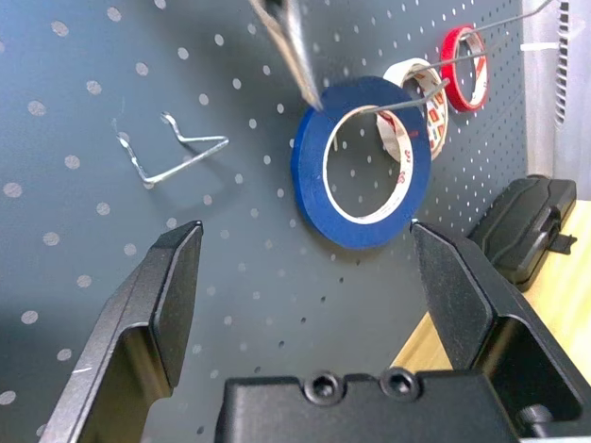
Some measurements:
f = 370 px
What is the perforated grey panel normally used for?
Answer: It is normally used for hanging tools and supplies on hooks.
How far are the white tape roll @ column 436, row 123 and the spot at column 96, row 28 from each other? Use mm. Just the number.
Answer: 310
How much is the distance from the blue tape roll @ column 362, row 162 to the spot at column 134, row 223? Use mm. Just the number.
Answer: 192
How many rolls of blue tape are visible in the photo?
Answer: There is one roll of blue tape visible.
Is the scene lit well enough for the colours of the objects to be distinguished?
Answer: Yes, the lighting is sufficient for the colours to be distinguished clearly.
